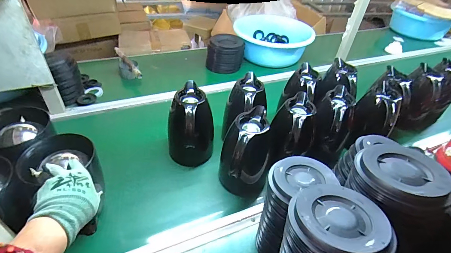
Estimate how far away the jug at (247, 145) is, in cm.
63.8
